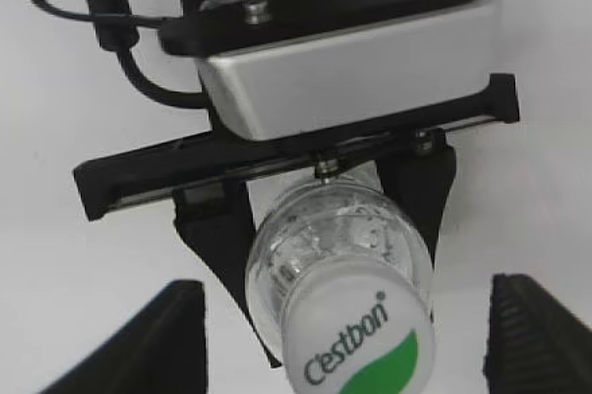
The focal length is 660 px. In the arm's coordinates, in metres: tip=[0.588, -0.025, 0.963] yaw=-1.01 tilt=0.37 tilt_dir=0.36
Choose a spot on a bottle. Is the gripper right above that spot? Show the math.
Bottle: pixel (338, 264)
Spot straight below the gripper: (346, 310)
Error right in the picture ≈ -0.001 m
Error up in the picture ≈ 0.009 m
Picture right, in the arm's axes = (cos(yaw), sin(yaw)) = (cos(-1.01), sin(-1.01)) = (0.532, -0.847)
Picture up, in the arm's axes = (-sin(yaw), cos(yaw)) = (0.847, 0.532)
Move = error right × picture right + error up × picture up = -0.001 × (0.532, -0.847) + 0.009 × (0.847, 0.532) = (0.007, 0.006) m
New position = tip + move = (0.588, -0.025) + (0.007, 0.006) = (0.595, -0.019) m
Distance to move = √(0.007² + 0.006²) = 0.009 m
Lined up (within 0.02 m)? 0.009 < 0.02, so yes
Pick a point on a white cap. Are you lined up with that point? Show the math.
White cap: pixel (359, 342)
Spot straight below the gripper: (346, 310)
Error right in the picture ≈ 0.003 m
Error up in the picture ≈ -0.007 m
Picture right, in the arm's axes = (cos(yaw), sin(yaw)) = (cos(-1.01), sin(-1.01)) = (0.532, -0.847)
Picture up, in the arm's axes = (-sin(yaw), cos(yaw)) = (0.847, 0.532)
Move = error right × picture right + error up × picture up = 0.003 × (0.532, -0.847) + (-0.007) × (0.847, 0.532) = (-0.004, -0.006) m
New position = tip + move = (0.588, -0.025) + (-0.004, -0.006) = (0.584, -0.031) m
Distance to move = √((-0.004)² + (-0.006)²) = 0.007 m
Lined up (within 0.02 m)? 0.007 < 0.02, so yes
